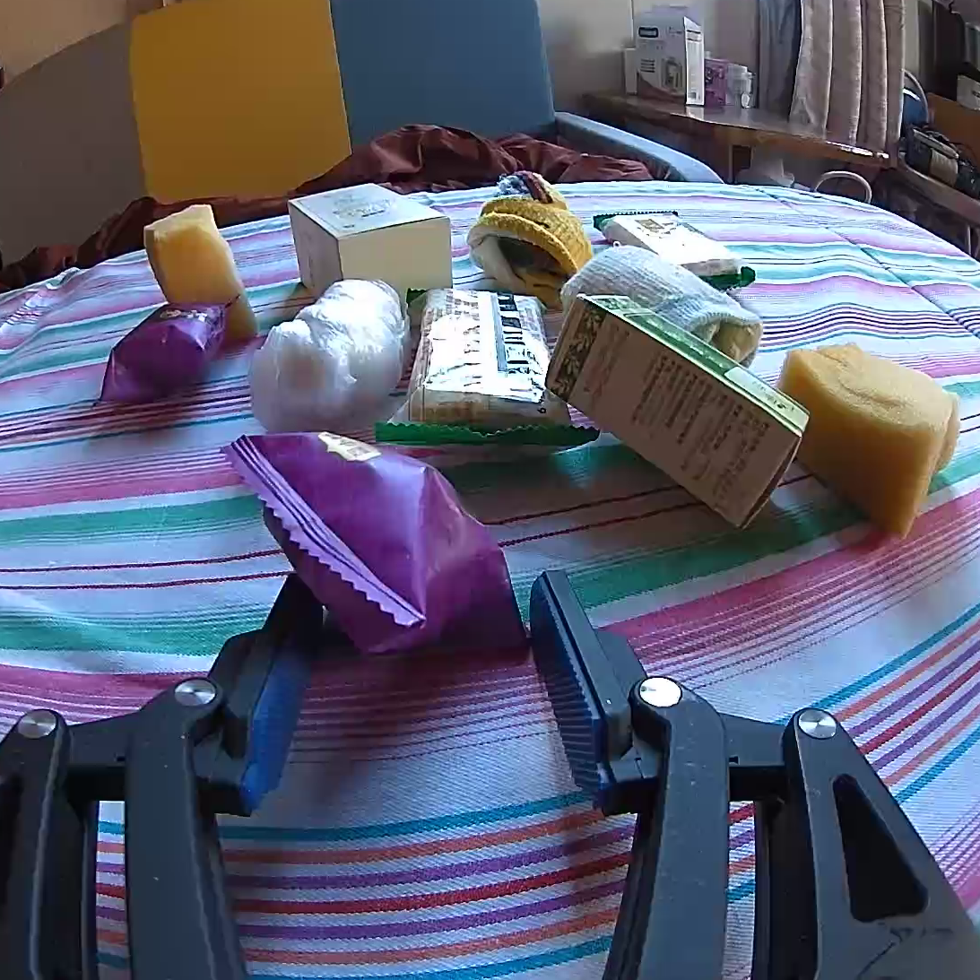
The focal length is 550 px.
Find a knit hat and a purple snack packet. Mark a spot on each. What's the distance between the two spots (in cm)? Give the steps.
Knit hat: at (530, 241), depth ≈ 24.6 cm
Purple snack packet: at (373, 524), depth ≈ 9.5 cm
Gap across the image ≈ 12.5 cm
Depth gap = 24.6 − 9.5 = 15.1 cm
Straight-line distance = √(gap across the image² + depth gap²) = √(12.5² + 15.1²) = 19.6 cm
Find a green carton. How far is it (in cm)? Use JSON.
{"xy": [678, 407], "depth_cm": 13.5}
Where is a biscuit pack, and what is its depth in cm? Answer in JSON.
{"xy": [485, 358], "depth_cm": 17.5}
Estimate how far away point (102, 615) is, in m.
0.127
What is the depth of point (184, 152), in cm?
80.7
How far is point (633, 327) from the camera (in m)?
0.139
